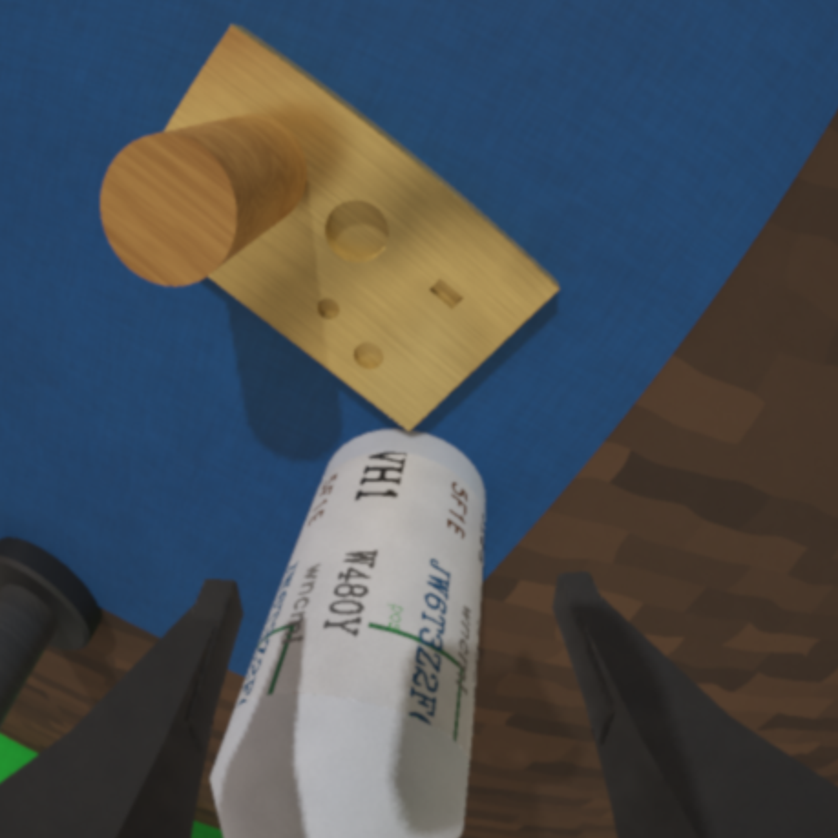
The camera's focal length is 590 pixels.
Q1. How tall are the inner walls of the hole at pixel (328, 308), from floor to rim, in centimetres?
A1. 0.4

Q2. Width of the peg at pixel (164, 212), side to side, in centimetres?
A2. 3.8

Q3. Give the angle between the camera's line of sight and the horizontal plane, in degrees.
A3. 57

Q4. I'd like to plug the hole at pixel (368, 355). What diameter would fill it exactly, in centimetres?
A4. 1.0

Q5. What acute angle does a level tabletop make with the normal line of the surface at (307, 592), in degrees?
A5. 0

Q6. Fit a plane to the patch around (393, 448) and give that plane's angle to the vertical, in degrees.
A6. 1

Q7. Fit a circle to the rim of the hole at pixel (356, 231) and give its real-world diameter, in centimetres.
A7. 2.0

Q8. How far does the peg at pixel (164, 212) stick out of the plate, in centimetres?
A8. 5.5

